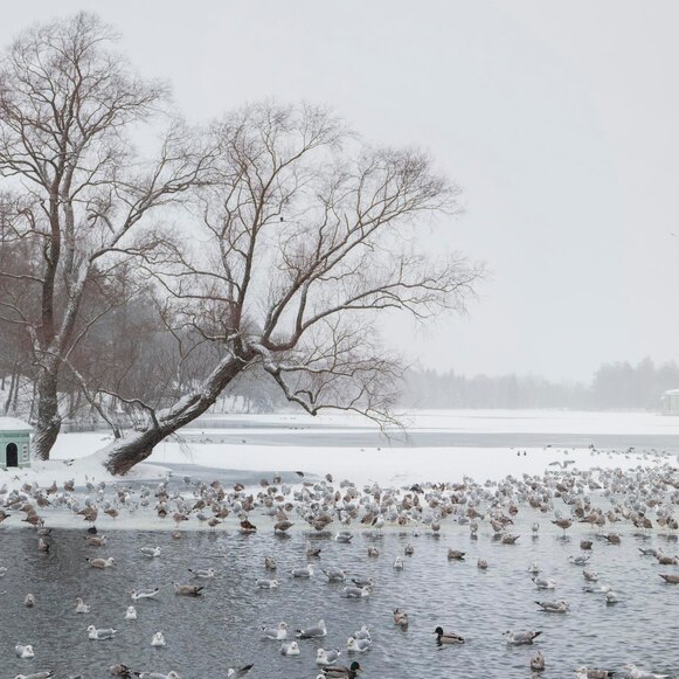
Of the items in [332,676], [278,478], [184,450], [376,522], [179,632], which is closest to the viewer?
[332,676]

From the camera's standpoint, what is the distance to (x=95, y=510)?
83.5ft

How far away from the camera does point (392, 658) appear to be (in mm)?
13151

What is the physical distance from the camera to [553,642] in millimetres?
13981

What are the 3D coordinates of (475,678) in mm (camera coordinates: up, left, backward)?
(-4621, -1848, -12254)

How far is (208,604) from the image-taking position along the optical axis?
16305 millimetres

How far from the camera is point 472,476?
39.0m

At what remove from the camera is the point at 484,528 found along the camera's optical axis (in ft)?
85.5

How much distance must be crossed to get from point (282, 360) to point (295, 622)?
22.4 meters

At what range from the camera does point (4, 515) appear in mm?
24878

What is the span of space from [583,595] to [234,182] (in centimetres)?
2319

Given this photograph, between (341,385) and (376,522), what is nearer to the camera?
(376,522)

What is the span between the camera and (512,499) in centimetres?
3167

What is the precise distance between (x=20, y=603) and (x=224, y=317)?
2231cm

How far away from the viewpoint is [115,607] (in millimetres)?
15992

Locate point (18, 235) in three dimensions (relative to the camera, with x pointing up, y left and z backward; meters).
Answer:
(4.18, 12.93, -36.23)

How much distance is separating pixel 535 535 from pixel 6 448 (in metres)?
21.3

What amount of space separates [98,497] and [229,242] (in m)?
12.0

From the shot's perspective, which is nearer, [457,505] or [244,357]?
[457,505]

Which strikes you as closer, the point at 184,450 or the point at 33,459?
the point at 33,459

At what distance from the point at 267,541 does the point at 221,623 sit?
27.3 ft

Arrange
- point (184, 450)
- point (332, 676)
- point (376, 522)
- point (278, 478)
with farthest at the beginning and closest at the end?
1. point (184, 450)
2. point (278, 478)
3. point (376, 522)
4. point (332, 676)

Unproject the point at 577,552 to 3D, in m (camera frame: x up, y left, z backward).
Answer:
(-5.29, -5.93, -22.39)
